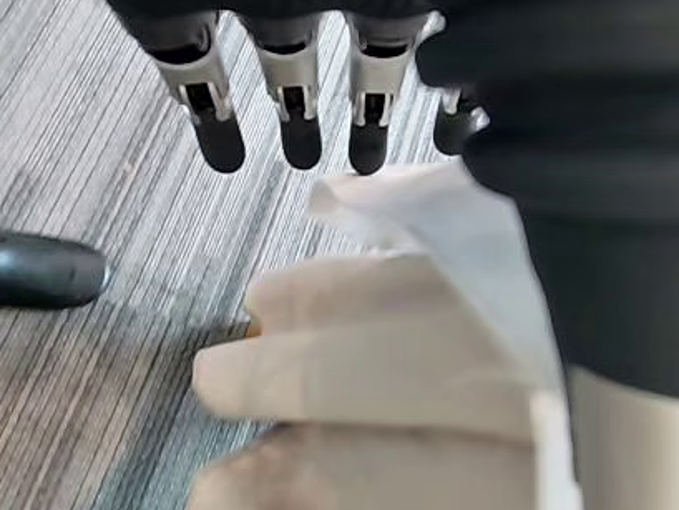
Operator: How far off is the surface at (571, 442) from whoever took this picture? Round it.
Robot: The camera is 0.08 m from the surface at (571, 442).
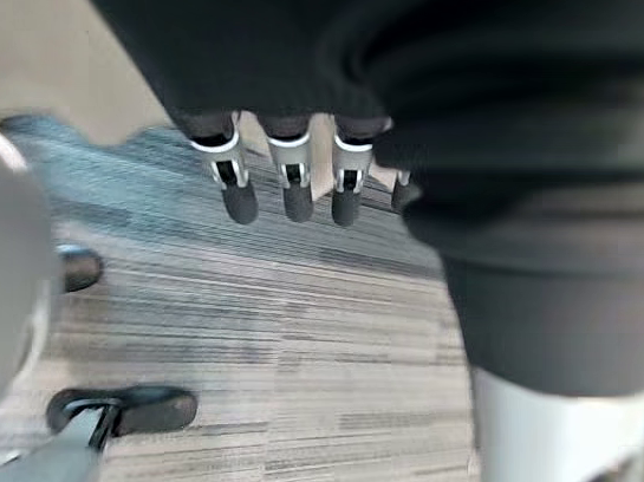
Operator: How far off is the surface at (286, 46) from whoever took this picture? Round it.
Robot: The camera is 0.07 m from the surface at (286, 46).
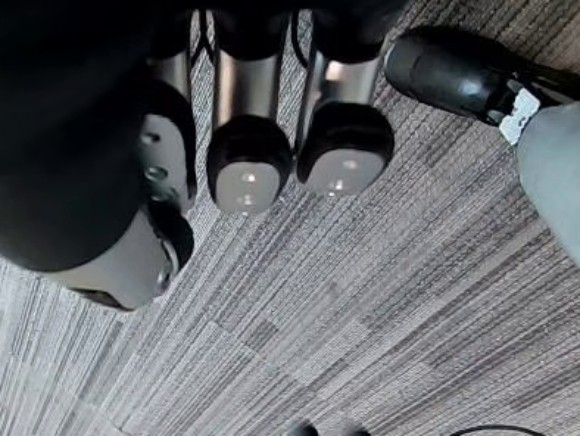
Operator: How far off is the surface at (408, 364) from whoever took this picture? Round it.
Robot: The camera is 0.76 m from the surface at (408, 364).
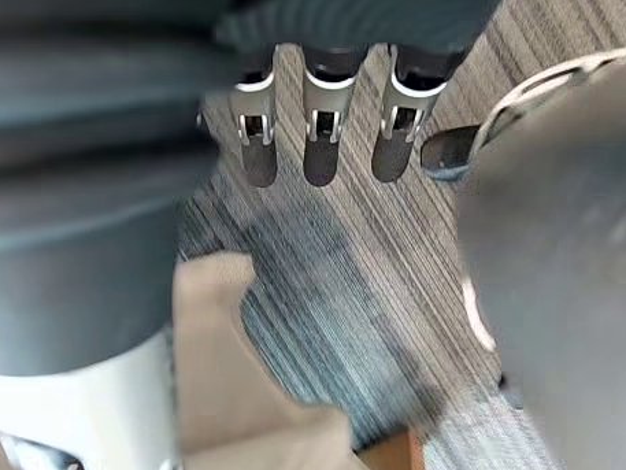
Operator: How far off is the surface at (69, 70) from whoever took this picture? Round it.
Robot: The camera is 0.05 m from the surface at (69, 70).
